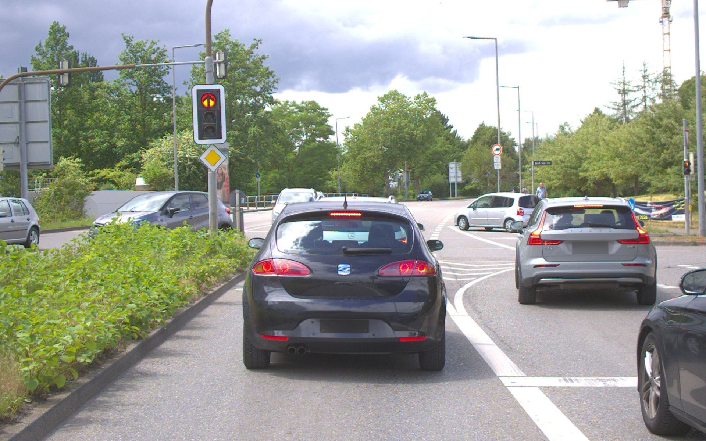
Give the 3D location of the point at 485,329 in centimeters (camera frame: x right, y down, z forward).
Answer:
(154, 129, 1438)

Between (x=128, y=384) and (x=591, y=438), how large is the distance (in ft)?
12.6

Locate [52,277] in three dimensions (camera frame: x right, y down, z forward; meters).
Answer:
(-3.37, 0.69, 14.20)

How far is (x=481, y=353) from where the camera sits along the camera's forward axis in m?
12.2

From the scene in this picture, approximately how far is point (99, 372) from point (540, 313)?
26.5 feet

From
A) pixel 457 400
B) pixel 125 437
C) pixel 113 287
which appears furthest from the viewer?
pixel 113 287

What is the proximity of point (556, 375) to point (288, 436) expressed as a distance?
3512mm

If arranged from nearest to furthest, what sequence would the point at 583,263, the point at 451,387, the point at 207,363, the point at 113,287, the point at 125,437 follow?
the point at 125,437 < the point at 451,387 < the point at 207,363 < the point at 113,287 < the point at 583,263

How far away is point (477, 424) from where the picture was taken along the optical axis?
8.47m

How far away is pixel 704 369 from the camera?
6908mm

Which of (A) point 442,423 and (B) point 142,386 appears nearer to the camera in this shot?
(A) point 442,423

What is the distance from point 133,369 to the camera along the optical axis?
10458 millimetres

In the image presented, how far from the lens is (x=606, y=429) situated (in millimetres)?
8305

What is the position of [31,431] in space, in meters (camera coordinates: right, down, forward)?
(-1.89, 1.26, 7.44)

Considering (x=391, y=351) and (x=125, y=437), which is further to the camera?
(x=391, y=351)

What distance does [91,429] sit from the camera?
8.24 m

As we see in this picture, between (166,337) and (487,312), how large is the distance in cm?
544

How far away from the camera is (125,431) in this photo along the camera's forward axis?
8054mm

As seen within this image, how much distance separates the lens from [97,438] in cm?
790

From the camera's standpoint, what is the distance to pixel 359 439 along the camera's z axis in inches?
311

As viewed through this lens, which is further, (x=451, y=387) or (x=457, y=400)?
(x=451, y=387)

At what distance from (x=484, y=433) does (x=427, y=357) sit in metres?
2.23

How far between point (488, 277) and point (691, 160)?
1266 inches
